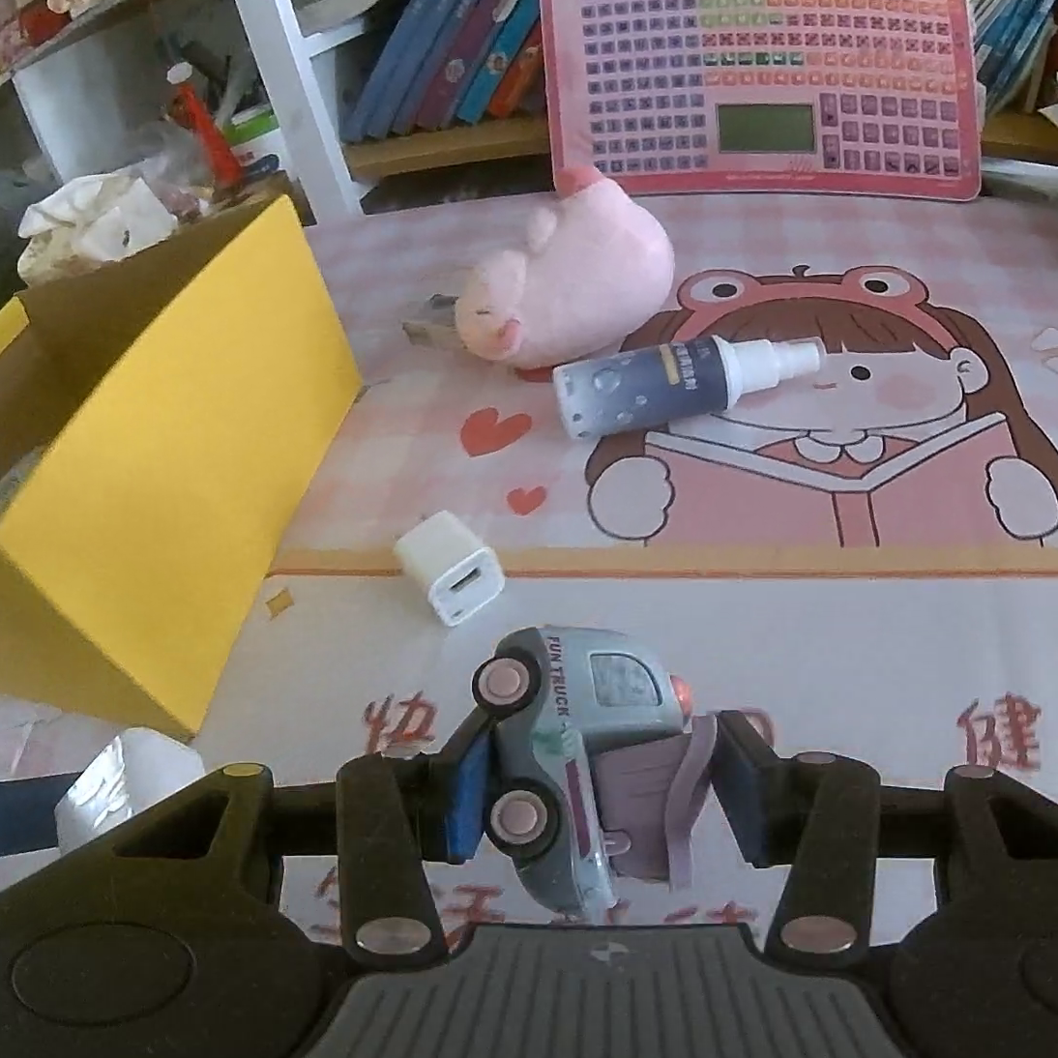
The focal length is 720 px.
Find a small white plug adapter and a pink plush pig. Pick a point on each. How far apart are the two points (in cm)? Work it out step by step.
Small white plug adapter: at (451, 580), depth ≈ 24.8 cm
Pink plush pig: at (572, 298), depth ≈ 31.5 cm
Offset across the image ≈ 13.1 cm
Depth offset = 31.5 − 24.8 = 6.7 cm
Distance = √(offset across the image² + depth offset²) = √(13.1² + 6.7²) = 14.7 cm
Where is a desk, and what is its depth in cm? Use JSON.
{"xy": [968, 607], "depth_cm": 23.2}
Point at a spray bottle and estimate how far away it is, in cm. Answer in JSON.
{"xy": [678, 382], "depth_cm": 29.3}
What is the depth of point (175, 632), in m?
0.235
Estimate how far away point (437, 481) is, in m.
0.314
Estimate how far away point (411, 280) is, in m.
0.451
